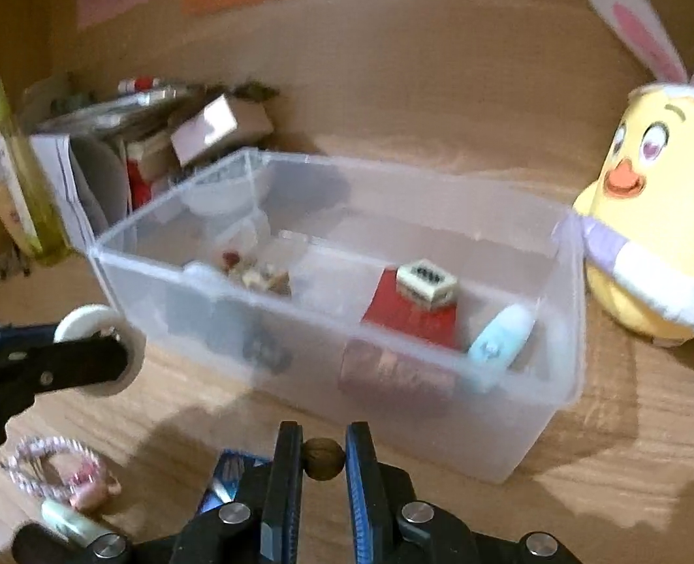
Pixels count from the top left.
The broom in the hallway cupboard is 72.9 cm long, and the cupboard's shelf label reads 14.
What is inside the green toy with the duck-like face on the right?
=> The toy is yellow, not green, and its inside can't be seen.
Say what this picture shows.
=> A gripper holds a small round brown object in front of a clear plastic container on a wood-look surface, with assorted small things around it.
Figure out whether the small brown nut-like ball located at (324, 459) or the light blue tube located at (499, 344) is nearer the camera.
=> small brown nut-like ball
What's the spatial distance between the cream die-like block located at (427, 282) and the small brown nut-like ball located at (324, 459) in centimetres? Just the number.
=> 16.2
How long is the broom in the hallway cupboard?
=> The broom is 72.9 cm long.
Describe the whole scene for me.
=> A clear plastic bin with a few small items in it sits on a wood-look surface, with a yellow duck-like toy to its right and a pile of clutter behind it on the left. In front, dark gripper jaws hold a small brown ball, and a beaded bracelet lies at the lower left.
